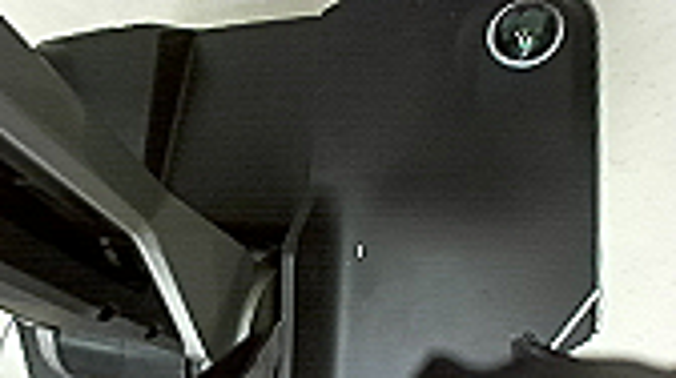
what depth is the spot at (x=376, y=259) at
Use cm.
29.8 centimetres
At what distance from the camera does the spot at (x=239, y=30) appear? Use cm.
42.7 centimetres
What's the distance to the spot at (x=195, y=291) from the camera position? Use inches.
8.6 inches
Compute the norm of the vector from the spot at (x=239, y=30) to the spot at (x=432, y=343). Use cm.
38.9 centimetres
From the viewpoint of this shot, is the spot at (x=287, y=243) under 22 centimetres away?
No
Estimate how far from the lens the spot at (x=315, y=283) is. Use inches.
12.0 inches
